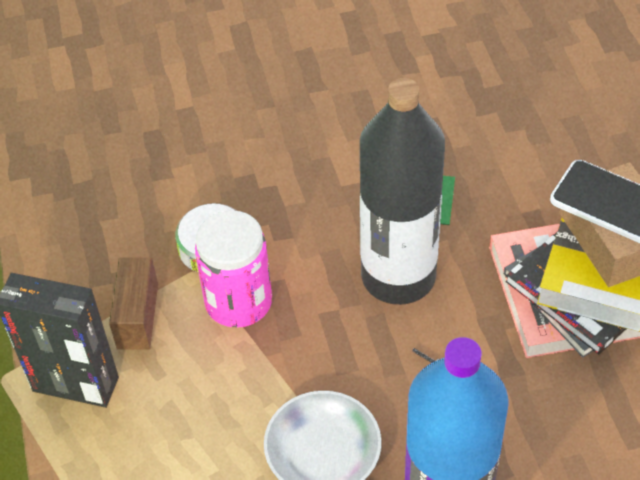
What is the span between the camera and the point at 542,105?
5.394 feet

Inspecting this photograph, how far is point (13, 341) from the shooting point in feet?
4.352

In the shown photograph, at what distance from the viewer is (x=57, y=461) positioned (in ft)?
4.458

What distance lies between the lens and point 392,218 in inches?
52.70

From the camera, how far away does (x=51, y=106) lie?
167.2cm

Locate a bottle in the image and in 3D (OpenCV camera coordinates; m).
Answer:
[455, 417], at (0.116, 0.151, 1.086)

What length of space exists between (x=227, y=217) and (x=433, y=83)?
1.379 ft

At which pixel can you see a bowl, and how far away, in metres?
(322, 438), 1.360 metres

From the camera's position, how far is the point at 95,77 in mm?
1701

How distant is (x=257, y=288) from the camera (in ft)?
4.609

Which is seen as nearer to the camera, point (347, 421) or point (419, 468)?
point (419, 468)

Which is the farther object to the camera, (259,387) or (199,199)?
(199,199)

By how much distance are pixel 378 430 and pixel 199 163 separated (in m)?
0.451

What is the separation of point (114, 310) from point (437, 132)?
410 mm

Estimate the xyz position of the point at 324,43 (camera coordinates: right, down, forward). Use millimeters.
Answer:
(6, -266, 1725)

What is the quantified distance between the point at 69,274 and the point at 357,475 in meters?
0.433

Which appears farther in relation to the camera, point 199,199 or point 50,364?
point 199,199

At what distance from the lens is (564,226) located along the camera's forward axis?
1.417 m

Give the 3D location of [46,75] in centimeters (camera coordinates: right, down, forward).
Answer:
(-36.6, -22.0, 170.6)
